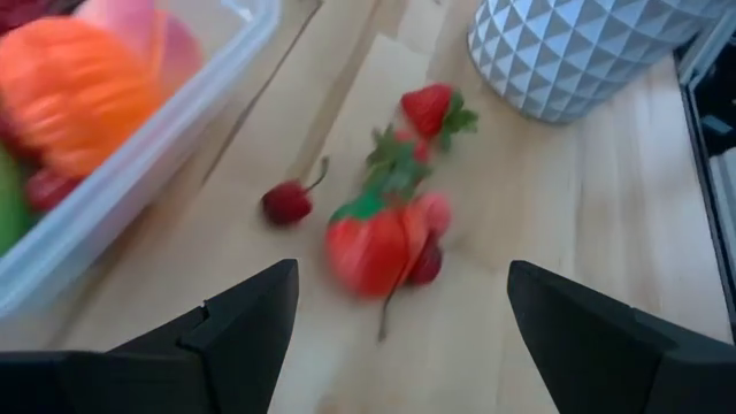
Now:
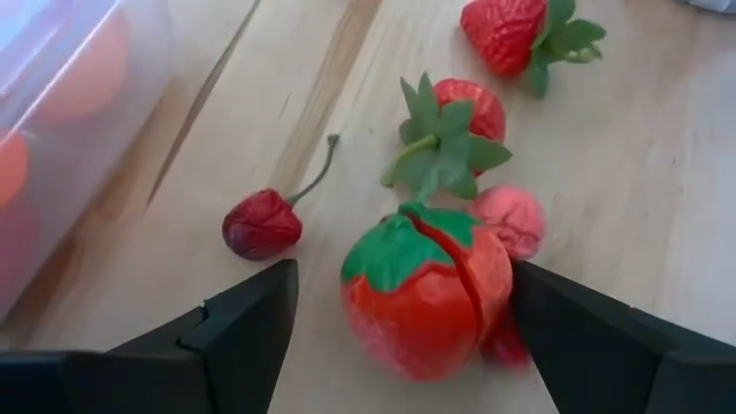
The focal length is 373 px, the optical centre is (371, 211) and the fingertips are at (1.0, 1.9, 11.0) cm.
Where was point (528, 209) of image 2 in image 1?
[441, 205]
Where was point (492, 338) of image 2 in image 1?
[412, 272]
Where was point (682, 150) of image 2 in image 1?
[523, 188]
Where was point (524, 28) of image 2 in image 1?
[438, 109]
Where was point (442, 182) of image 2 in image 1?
[397, 185]
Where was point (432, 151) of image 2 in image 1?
[389, 170]
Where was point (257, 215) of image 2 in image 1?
[287, 194]
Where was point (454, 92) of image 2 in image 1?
[406, 135]
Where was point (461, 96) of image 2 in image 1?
[410, 137]
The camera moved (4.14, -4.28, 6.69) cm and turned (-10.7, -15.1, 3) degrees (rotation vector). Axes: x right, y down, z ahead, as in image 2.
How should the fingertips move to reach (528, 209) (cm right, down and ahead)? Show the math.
In image 1: (441, 205)
Lens distortion: small
Without the rotation = (441, 205) rotated by (10.7, 15.1, -3) degrees = (552, 123)
Disparity in y = 123 − 209 = -86 px
Pixels from centre = 123 − 211 = -88 px
Depth = (focal length × move down − pixels from centre × move ahead) / disparity = (373 × (-4.28) − (-88) × 6.69) / (-86) = (-1596.44 − (-588.72)) / (-86) = -1007.72 / (-86) = 11.7 cm
Right of the camera = (x − centre x) × depth / focal length = (528 − 371) × 11.7 / 373 = 4.9 cm
Down from the camera = (y − centre y) × depth / focal length = (209 − 211) × 11.7 / 373 = -0.1 cm
From the fingertips = (right, down, depth) − fingertips = (4.9, -0.1, 11.7) − (1.0, 1.9, 11.0) = (3.9, -2.0, 0.7) cm
Between the fingers? maybe
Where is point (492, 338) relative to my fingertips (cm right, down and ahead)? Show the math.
In image 1: (412, 272)
Lens distortion: small
Without the rotation = (412, 272) rotated by (10.7, 15.1, -3) degrees = (517, 198)
Disparity in y = 198 − 338 = -140 px
Pixels from centre = 198 − 211 = -13 px
Depth = (focal length × move down − pixels from centre × move ahead) / disparity = (373 × (-4.28) − (-13) × 6.69) / (-140) = (-1596.44 − (-86.97)) / (-140) = -1509.47 / (-140) = 10.8 cm
Right of the camera = (x − centre x) × depth / focal length = (492 − 371) × 10.8 / 373 = 3.5 cm
Down from the camera = (y − centre y) × depth / focal length = (338 − 211) × 10.8 / 373 = 3.7 cm
From the fingertips = (right, down, depth) − fingertips = (3.5, 3.7, 10.8) − (1.0, 1.9, 11.0) = (2.5, 1.8, -0.2) cm
Between the fingers? maybe
